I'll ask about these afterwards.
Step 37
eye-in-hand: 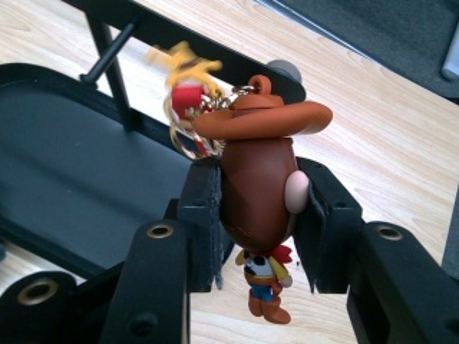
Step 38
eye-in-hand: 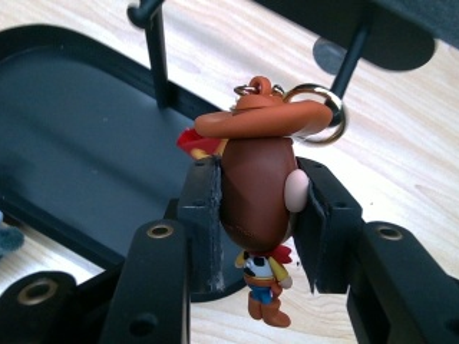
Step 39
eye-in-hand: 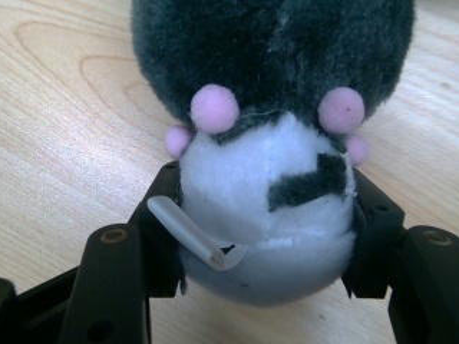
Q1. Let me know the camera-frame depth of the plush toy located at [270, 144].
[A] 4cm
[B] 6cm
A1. [B] 6cm

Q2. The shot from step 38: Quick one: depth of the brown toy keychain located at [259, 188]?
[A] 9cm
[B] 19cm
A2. [A] 9cm

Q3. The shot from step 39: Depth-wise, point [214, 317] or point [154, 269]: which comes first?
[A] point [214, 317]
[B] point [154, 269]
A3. [B] point [154, 269]

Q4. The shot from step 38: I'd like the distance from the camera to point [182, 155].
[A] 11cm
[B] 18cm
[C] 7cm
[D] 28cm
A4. [D] 28cm

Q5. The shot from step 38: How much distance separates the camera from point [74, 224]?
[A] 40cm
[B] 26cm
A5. [B] 26cm

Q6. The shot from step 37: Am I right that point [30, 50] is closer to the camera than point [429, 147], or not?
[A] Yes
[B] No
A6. [A] Yes

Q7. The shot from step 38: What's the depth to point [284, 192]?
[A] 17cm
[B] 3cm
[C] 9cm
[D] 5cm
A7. [C] 9cm

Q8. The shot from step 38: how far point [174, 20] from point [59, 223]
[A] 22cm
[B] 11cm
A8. [A] 22cm

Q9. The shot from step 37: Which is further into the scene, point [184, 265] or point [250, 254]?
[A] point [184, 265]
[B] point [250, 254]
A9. [B] point [250, 254]

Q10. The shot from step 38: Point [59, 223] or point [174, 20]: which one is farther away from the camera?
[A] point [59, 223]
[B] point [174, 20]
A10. [B] point [174, 20]

